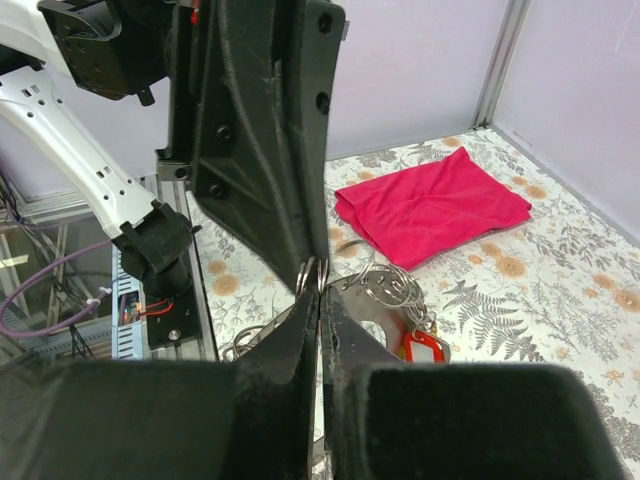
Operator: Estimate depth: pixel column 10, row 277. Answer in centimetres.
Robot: Approximately 60.6cm.
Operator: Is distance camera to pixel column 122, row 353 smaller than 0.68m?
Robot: Yes
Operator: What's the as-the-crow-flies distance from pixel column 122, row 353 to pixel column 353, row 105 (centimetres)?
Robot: 63.3cm or so.
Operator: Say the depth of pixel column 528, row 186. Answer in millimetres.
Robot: Maybe 767mm.
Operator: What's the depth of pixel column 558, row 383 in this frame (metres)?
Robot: It's about 0.033m away.
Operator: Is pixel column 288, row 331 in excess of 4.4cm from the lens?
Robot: Yes
